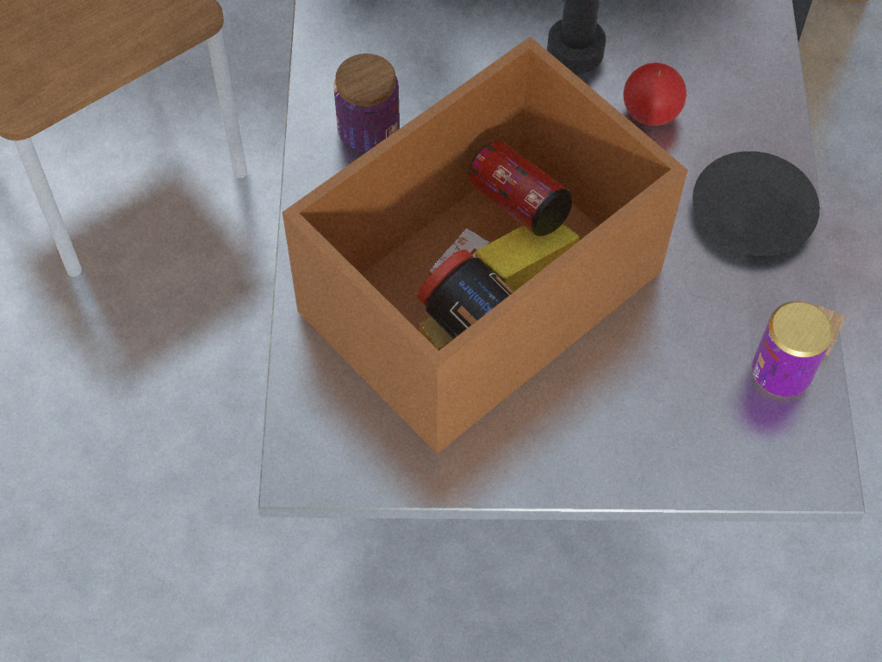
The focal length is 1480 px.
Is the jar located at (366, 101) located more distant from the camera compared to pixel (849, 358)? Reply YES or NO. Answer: NO
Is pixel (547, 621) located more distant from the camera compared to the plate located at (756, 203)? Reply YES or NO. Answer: YES
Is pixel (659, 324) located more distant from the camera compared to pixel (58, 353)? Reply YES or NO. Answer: NO
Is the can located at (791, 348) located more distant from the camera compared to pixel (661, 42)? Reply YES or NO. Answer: NO
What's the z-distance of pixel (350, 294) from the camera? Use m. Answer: roughly 1.64 metres
